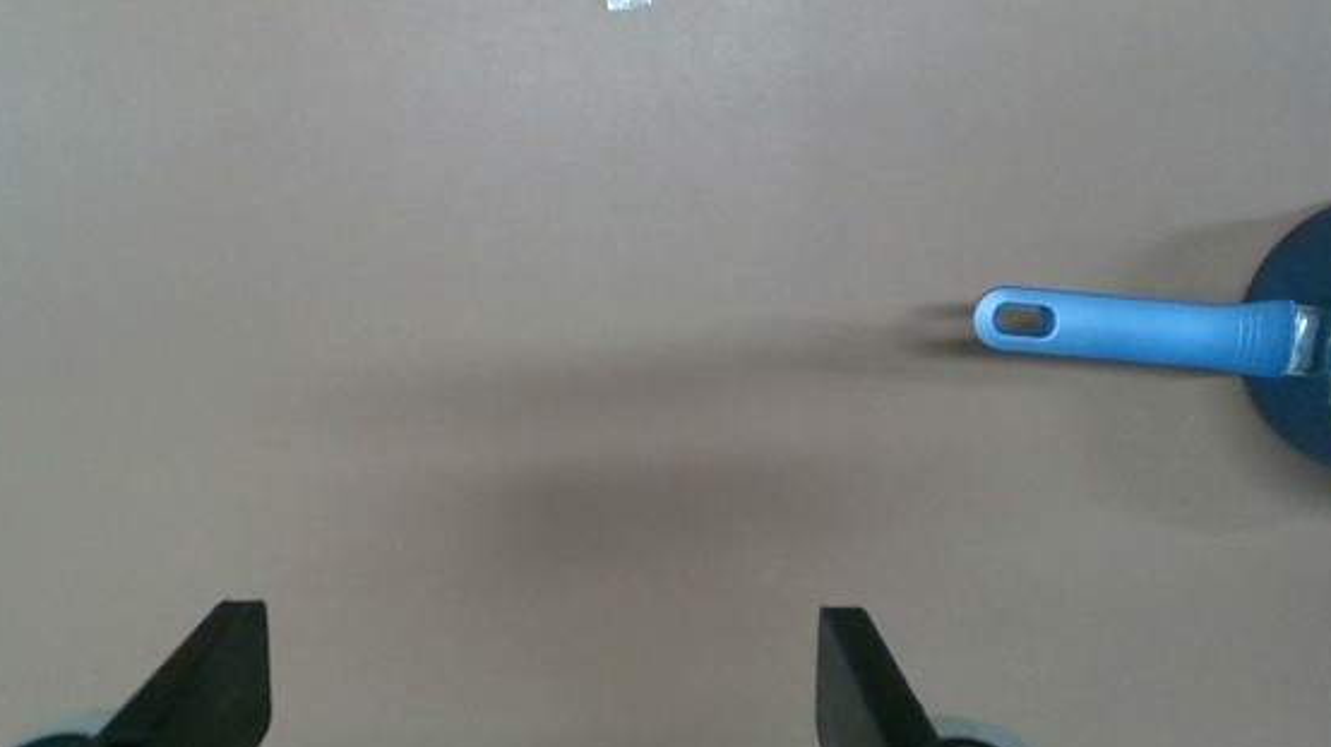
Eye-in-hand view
With the gripper fingers opening to 20 mm, is the handle at [1065, 323] narrow enough to fit between them? (Y/N)
Answer: N.
Keeping the camera still, which direction would the handle at [1065, 323] have to move to be centred left-to-right in the image? Answer left or right.
Answer: left
